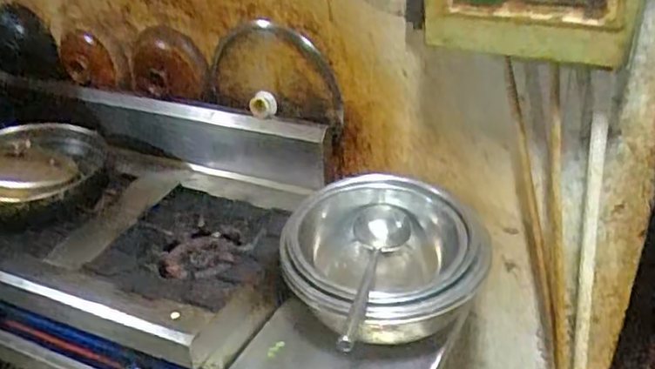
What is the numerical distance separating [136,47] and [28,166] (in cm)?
42.9

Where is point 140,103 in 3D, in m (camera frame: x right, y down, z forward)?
(-0.425, -0.185, 1.470)

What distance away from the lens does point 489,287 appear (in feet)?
4.433

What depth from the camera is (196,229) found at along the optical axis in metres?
1.271

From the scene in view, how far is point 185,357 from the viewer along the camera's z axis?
39.82 inches

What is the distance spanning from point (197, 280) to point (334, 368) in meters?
0.288

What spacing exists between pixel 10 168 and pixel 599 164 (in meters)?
1.123

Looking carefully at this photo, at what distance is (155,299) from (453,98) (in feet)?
2.139

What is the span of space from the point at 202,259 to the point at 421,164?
492 millimetres

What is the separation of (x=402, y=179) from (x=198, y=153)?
49.9 centimetres

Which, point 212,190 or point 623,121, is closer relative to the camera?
point 623,121

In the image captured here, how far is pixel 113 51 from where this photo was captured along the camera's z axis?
1613mm

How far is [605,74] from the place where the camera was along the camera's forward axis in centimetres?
103.2

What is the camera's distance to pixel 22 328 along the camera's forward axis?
125.2 centimetres

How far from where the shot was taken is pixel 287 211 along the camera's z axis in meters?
1.269

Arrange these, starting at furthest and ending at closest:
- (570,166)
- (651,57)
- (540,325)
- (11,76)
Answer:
1. (11,76)
2. (540,325)
3. (570,166)
4. (651,57)

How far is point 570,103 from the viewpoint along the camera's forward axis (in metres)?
1.086

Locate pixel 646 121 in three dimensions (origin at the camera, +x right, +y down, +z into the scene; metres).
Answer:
(0.533, -0.105, 1.080)

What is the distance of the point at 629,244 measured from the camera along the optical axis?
1.182 metres

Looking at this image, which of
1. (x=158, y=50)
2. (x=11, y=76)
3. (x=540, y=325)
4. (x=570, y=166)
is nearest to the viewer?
(x=570, y=166)

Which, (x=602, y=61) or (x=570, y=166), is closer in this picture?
(x=602, y=61)

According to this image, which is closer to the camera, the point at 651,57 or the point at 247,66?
the point at 651,57

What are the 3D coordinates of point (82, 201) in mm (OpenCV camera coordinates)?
(-502, 35, 1324)
